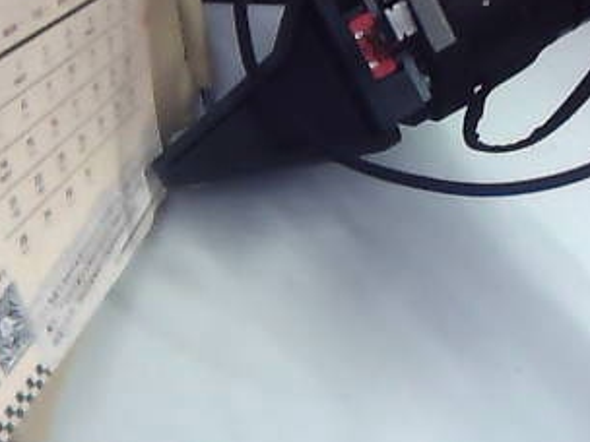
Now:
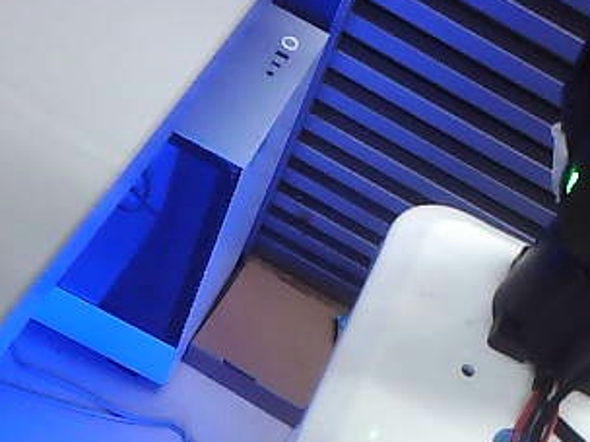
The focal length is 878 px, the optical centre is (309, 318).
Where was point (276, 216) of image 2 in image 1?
hidden
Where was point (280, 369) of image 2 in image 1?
out of view
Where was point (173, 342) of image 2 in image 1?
out of view
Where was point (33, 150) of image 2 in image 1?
out of view
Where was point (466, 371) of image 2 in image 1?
out of view
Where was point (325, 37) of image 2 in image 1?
out of view
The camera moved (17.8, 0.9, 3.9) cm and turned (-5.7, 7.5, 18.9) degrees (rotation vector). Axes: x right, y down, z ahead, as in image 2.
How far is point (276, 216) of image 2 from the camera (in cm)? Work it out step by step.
Same point in image 1: hidden, so can't triangulate
Depth by eye ≈ 116.9 cm
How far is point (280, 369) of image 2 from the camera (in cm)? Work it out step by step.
Same point in image 1: out of view, so can't triangulate
Depth by eye ≈ 118.0 cm
